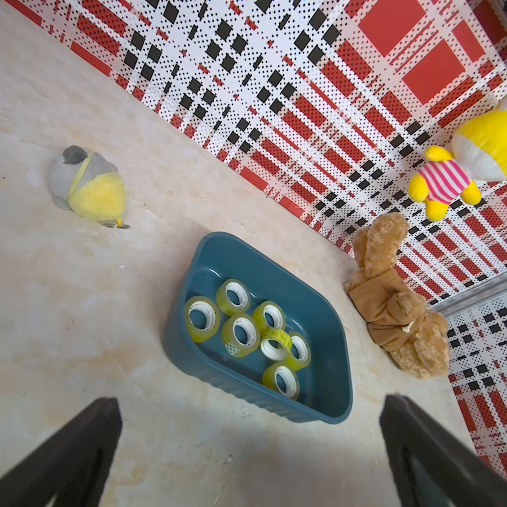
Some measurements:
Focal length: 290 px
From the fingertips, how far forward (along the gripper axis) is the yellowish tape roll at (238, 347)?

Around 19.7 cm to go.

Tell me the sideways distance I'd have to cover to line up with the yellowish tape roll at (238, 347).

Probably 1.3 cm to the left.

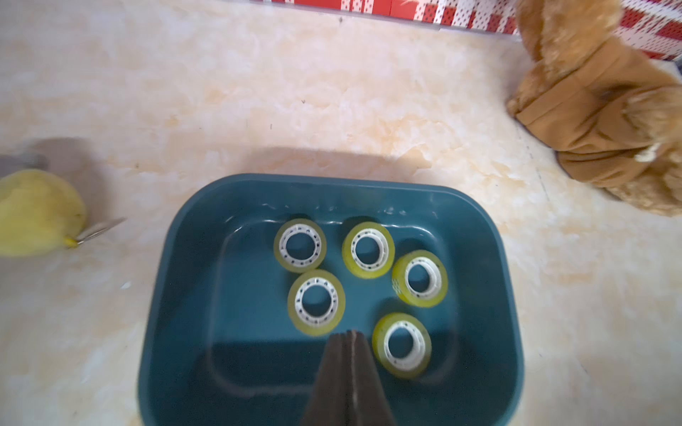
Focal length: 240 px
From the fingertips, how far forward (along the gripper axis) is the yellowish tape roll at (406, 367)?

Around 5.9 cm to go.

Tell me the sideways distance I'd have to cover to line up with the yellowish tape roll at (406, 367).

Probably 5.1 cm to the right.

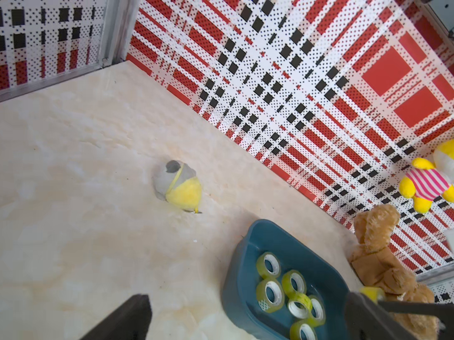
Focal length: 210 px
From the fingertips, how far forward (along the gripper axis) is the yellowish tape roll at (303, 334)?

Around 15.4 cm to go.

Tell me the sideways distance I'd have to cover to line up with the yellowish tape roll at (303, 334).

Probably 9.7 cm to the right.

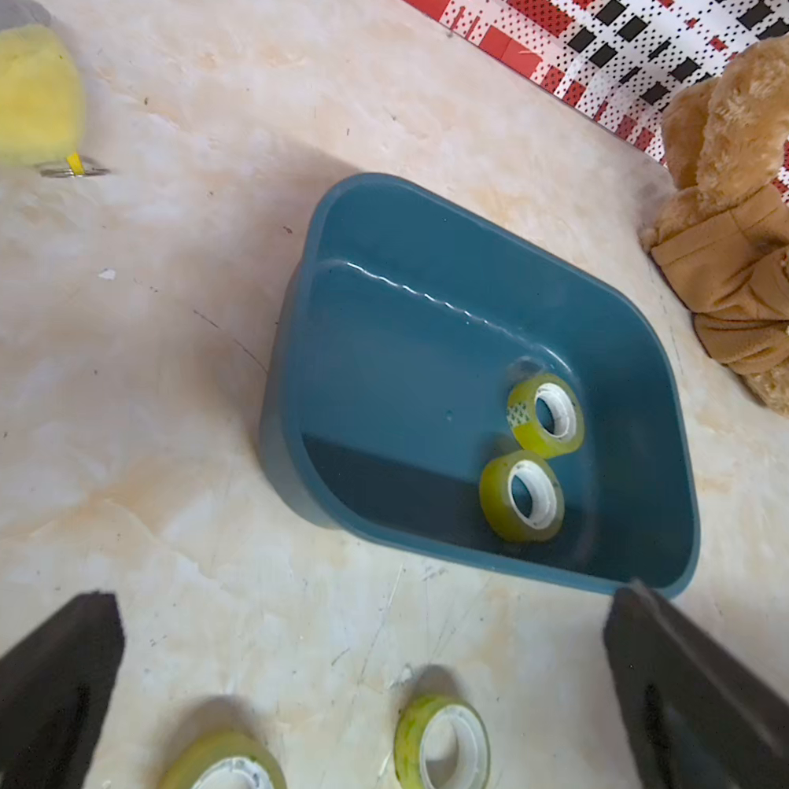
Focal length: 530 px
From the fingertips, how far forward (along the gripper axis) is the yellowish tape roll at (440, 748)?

Around 7.1 cm to go.

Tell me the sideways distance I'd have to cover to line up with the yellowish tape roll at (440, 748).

Probably 3.6 cm to the right.

